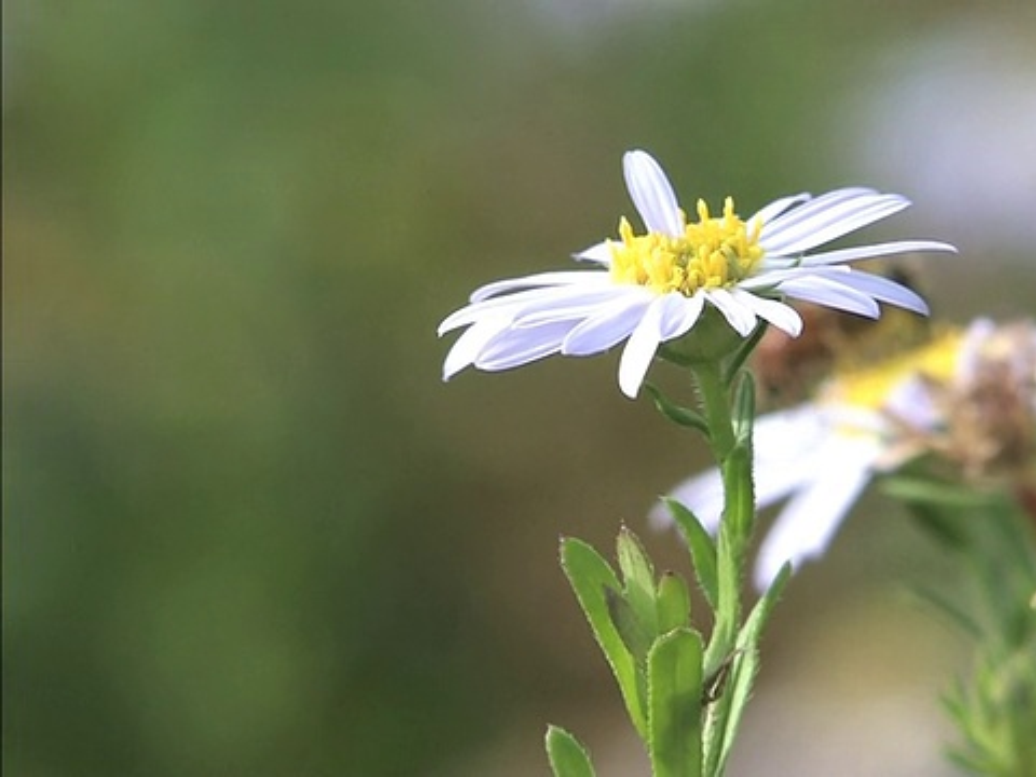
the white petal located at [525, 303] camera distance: 17.2cm
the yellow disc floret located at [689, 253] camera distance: 18.1cm
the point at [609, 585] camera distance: 16.4cm
